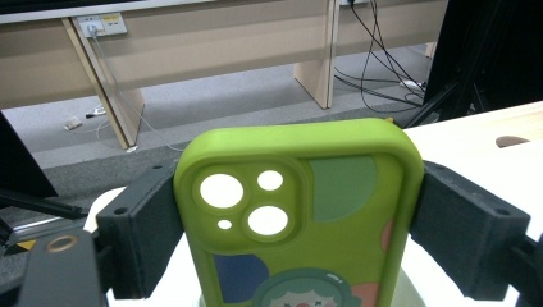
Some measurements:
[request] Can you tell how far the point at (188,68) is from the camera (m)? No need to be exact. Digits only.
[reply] 1.46
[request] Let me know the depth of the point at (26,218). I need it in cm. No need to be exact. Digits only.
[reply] 124
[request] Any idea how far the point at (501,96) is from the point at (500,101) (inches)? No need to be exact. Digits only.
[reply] 1
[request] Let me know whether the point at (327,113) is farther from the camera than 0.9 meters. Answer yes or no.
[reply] Yes
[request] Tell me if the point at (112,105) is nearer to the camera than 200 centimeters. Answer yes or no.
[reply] Yes
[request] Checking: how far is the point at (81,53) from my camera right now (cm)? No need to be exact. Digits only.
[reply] 124
